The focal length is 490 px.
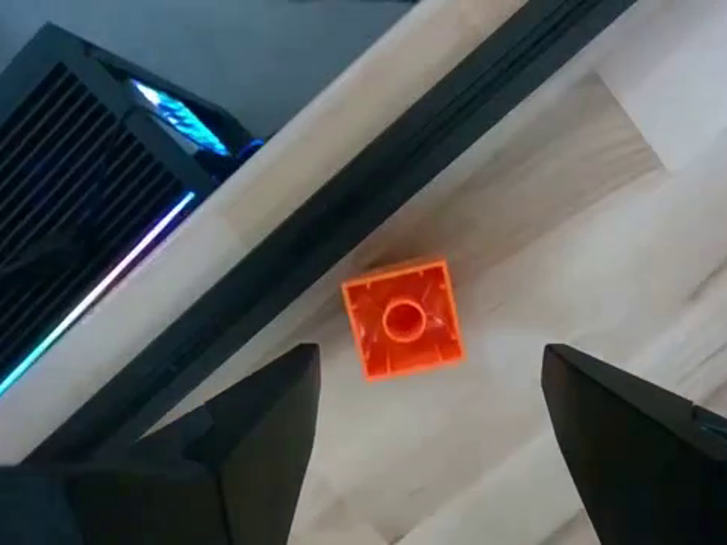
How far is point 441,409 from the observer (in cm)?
17.5

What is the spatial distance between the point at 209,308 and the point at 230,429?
91 mm

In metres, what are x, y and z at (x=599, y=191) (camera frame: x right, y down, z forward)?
(0.079, -0.027, 0.160)

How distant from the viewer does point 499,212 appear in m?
0.162

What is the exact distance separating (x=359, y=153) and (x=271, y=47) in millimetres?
933

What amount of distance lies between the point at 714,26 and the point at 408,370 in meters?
0.146

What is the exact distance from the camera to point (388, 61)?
5.88 inches

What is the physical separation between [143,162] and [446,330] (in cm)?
42.9

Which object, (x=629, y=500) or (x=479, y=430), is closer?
(x=629, y=500)

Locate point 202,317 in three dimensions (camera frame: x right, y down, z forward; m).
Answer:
(-0.050, 0.014, 0.154)

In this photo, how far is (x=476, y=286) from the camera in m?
0.167

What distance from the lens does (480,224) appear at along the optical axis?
163 millimetres

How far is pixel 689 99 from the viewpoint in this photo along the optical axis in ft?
0.503

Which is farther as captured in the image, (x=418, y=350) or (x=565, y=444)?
(x=418, y=350)

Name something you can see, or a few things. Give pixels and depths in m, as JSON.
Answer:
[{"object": "orange cube", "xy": [403, 317], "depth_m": 0.150}, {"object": "dark rail", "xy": [353, 180], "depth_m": 0.147}]

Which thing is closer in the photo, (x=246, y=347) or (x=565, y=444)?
(x=565, y=444)

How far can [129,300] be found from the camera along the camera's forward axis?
0.168 m

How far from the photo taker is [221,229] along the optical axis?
6.39 inches
